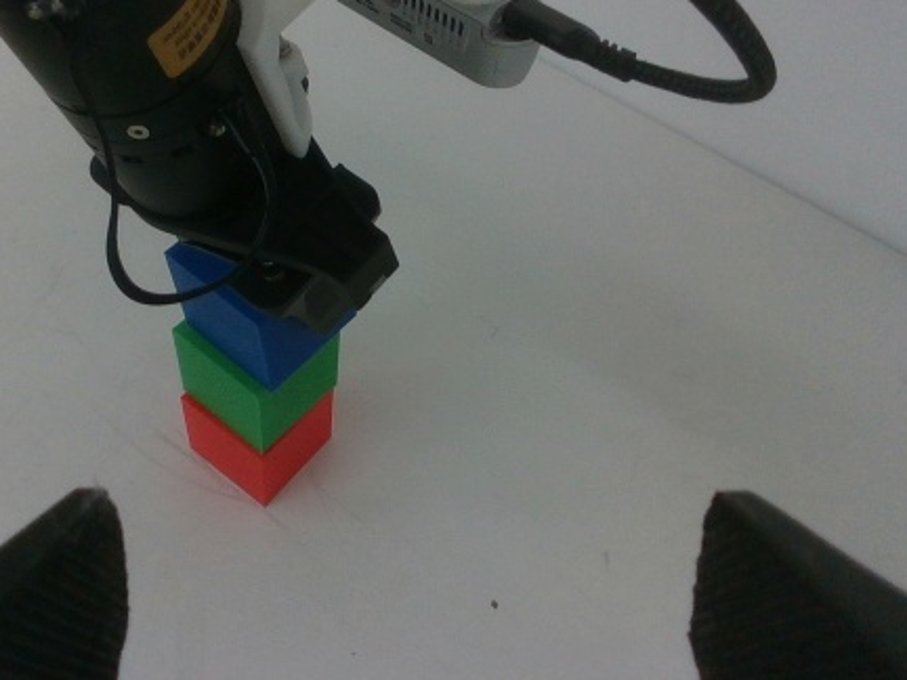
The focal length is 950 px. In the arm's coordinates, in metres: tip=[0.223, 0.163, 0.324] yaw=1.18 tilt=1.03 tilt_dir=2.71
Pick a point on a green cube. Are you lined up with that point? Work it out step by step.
Green cube: at (261, 414)
Spot straight below the gripper: below the image
Offset right in the image ≈ -0.035 m
Offset up in the image ≈ 0.155 m
Image right, in the arm's axes = (cos(yaw), sin(yaw)) = (cos(1.18), sin(1.18)) = (0.381, 0.925)
Image up, in the arm's axes = (-sin(yaw), cos(yaw)) = (-0.925, 0.381)
Move = offset right × image right + offset up × image up = -0.035 × (0.381, 0.925) + 0.155 × (-0.925, 0.381) = (-0.157, 0.027) m
Target = tip + move = (0.223, 0.163) + (-0.157, 0.027) = (0.066, 0.190) m
Length of the move = √((-0.157)² + 0.027²) = 0.159 m
Lined up (within 0.02 m)? 0.159 ≥ 0.02, so no
